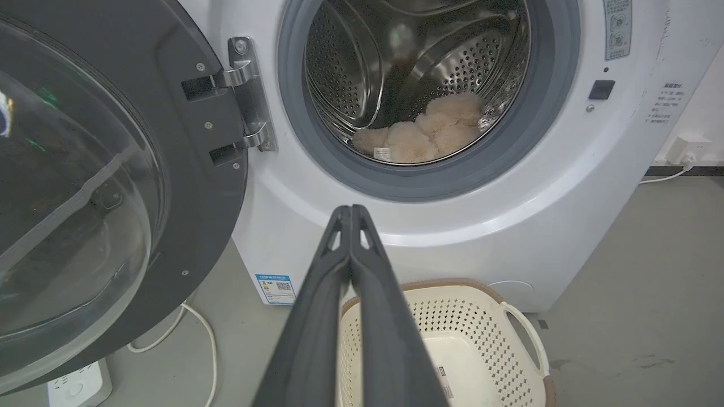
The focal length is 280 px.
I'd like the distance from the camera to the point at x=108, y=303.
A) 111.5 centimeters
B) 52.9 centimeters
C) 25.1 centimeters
C)
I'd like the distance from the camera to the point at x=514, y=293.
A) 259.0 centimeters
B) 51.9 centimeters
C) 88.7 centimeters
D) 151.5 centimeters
B)
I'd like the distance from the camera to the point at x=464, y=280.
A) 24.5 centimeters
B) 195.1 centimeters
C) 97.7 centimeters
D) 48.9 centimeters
D)
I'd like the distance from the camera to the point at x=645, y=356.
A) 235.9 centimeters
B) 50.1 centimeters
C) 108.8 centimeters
B)
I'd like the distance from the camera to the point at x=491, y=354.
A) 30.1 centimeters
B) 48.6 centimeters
B)
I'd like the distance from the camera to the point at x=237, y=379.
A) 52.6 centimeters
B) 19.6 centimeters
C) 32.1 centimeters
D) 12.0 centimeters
A)
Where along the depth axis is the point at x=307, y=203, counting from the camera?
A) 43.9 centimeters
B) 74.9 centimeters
A)
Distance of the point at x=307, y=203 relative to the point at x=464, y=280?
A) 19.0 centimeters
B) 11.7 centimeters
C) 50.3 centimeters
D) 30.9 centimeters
D)
